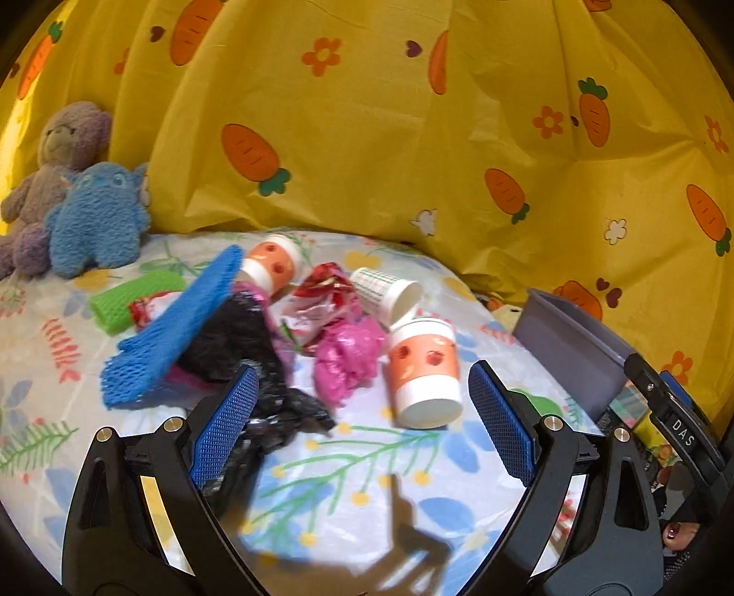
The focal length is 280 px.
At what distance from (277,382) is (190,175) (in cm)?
35.8

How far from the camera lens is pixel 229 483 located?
12.6 cm

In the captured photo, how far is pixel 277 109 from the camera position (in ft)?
1.322

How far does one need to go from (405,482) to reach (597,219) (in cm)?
69.5

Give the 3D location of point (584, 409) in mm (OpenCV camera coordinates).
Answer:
(302, 161, 266)

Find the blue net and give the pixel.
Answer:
[183, 325]

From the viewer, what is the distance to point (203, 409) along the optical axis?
0.252 feet

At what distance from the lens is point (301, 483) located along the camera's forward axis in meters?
0.153

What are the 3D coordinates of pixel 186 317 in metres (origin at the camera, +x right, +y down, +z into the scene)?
(-0.109, 0.016, 0.147)

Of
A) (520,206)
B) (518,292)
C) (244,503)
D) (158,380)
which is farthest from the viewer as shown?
(518,292)

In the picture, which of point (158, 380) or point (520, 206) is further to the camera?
point (520, 206)

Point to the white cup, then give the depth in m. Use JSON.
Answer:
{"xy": [390, 288], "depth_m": 0.320}

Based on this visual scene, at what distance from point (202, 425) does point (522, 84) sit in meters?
0.718

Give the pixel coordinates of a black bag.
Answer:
(257, 366)

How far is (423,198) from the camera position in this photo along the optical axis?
18.58 inches

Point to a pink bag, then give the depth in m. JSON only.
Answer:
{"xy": [350, 358], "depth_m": 0.224}

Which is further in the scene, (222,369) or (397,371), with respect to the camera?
(397,371)

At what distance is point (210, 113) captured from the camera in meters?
0.314

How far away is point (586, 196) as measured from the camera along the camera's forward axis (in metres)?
0.502

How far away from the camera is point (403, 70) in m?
0.334

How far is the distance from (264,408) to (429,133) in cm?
44.4
